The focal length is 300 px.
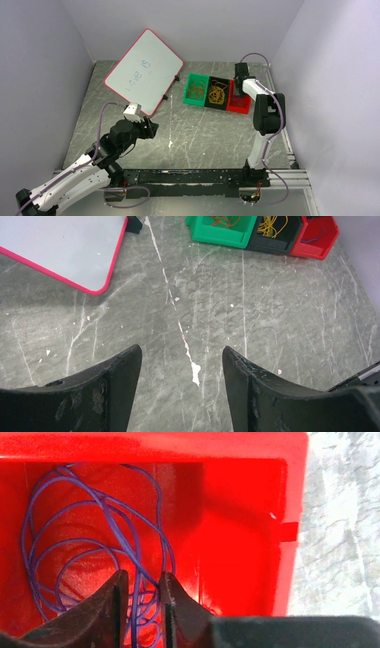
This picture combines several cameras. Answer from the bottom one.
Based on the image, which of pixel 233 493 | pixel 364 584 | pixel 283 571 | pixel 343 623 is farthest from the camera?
pixel 364 584

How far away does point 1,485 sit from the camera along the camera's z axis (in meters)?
0.11

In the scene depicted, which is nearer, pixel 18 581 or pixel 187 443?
pixel 187 443

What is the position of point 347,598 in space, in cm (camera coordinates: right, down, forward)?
(11.6, 4.4, 23.8)

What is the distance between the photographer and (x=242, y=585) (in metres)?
0.14

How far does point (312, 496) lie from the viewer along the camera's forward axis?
0.20 meters

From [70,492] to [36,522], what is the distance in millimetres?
24

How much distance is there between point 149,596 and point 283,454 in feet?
0.39

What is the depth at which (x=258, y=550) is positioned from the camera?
12.5cm

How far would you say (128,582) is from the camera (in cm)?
17.4

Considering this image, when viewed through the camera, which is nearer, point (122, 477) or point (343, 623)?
point (343, 623)

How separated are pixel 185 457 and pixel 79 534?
0.310ft

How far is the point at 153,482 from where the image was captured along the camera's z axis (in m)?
0.17

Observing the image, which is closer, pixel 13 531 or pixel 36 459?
pixel 36 459

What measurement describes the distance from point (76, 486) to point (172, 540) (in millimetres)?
63

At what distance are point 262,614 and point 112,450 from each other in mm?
87

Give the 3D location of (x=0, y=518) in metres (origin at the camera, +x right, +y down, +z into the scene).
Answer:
(-0.071, -0.008, 0.105)

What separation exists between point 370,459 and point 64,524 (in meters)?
0.20

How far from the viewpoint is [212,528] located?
170mm

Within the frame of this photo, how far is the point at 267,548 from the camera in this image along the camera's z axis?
0.391 ft

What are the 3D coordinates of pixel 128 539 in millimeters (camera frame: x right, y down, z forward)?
(-36, -1, 173)

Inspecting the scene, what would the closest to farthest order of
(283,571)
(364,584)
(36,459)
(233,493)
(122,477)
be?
1. (36,459)
2. (283,571)
3. (233,493)
4. (122,477)
5. (364,584)

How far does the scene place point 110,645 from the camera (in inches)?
4.50
